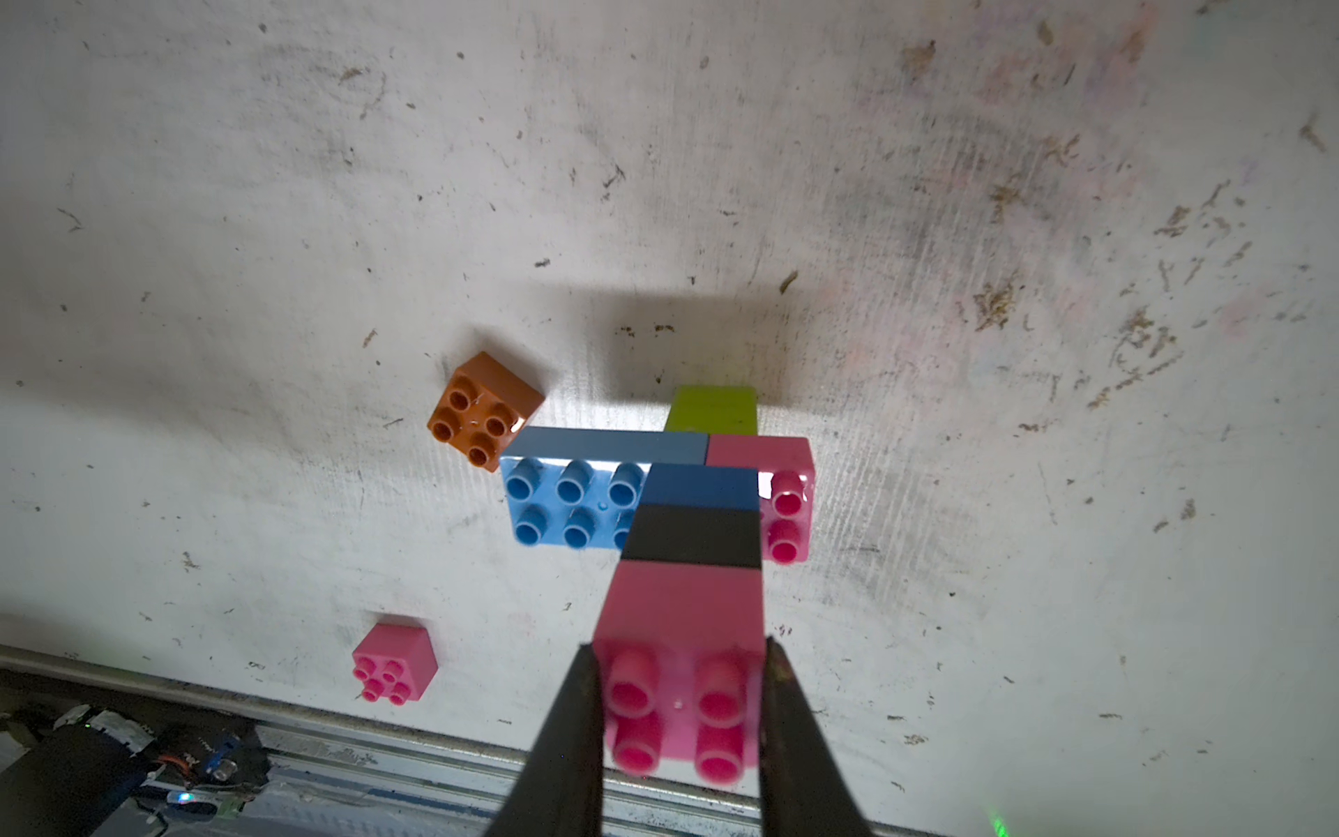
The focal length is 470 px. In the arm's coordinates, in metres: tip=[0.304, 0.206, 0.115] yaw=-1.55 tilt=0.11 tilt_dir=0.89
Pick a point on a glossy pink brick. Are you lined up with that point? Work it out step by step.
Glossy pink brick: at (678, 601)
Spot straight below the gripper: (684, 675)
Offset right in the picture ~ -0.002 m
Offset up in the picture ~ 0.015 m
Picture right, in the arm's axes = (cos(yaw), sin(yaw)) = (cos(-1.55), sin(-1.55)) = (0.021, -1.000)
Picture up, in the arm's axes = (-sin(yaw), cos(yaw)) = (1.000, 0.021)
Move = offset right * picture right + offset up * picture up = -0.002 * (0.021, -1.000) + 0.015 * (1.000, 0.021) = (0.015, 0.002) m
New position = tip + move = (0.304, 0.206) + (0.015, 0.002) = (0.319, 0.208) m
Length of the move = sqrt(0.015**2 + 0.002**2) = 0.015 m
Lined up (within 0.02 m)? 0.015 < 0.02, so yes
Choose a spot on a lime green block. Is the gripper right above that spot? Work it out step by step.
Lime green block: at (713, 409)
Spot straight below the gripper: (684, 675)
Offset right in the picture ~ 0.002 m
Offset up in the picture ~ 0.016 m
Picture right, in the arm's axes = (cos(yaw), sin(yaw)) = (cos(-1.55), sin(-1.55)) = (0.021, -1.000)
Picture up, in the arm's axes = (-sin(yaw), cos(yaw)) = (1.000, 0.021)
Move = offset right * picture right + offset up * picture up = 0.002 * (0.021, -1.000) + 0.016 * (1.000, 0.021) = (0.016, -0.002) m
New position = tip + move = (0.304, 0.206) + (0.016, -0.002) = (0.320, 0.204) m
Length of the move = sqrt(0.016**2 + (-0.002)**2) = 0.016 m
Lined up (within 0.02 m)? 0.016 < 0.02, so yes
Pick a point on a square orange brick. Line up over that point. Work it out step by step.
Square orange brick: at (482, 413)
Spot straight below the gripper: (684, 675)
Offset right in the picture ~ -0.087 m
Offset up in the picture ~ 0.012 m
Picture right, in the arm's axes = (cos(yaw), sin(yaw)) = (cos(-1.55), sin(-1.55)) = (0.021, -1.000)
Picture up, in the arm's axes = (-sin(yaw), cos(yaw)) = (1.000, 0.021)
Move = offset right * picture right + offset up * picture up = -0.087 * (0.021, -1.000) + 0.012 * (1.000, 0.021) = (0.010, 0.087) m
New position = tip + move = (0.304, 0.206) + (0.010, 0.087) = (0.314, 0.293) m
Length of the move = sqrt(0.010**2 + 0.087**2) = 0.088 m
Already lined up (within 0.02 m)? 0.088 >= 0.02, so no
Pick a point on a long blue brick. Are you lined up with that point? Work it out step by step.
Long blue brick: at (572, 500)
Spot straight below the gripper: (684, 675)
Offset right in the picture ~ -0.039 m
Offset up in the picture ~ 0.004 m
Picture right, in the arm's axes = (cos(yaw), sin(yaw)) = (cos(-1.55), sin(-1.55)) = (0.021, -1.000)
Picture up, in the arm's axes = (-sin(yaw), cos(yaw)) = (1.000, 0.021)
Move = offset right * picture right + offset up * picture up = -0.039 * (0.021, -1.000) + 0.004 * (1.000, 0.021) = (0.003, 0.039) m
New position = tip + move = (0.304, 0.206) + (0.003, 0.039) = (0.307, 0.245) m
Length of the move = sqrt(0.003**2 + 0.039**2) = 0.039 m
Lined up (within 0.02 m)? 0.039 >= 0.02, so no
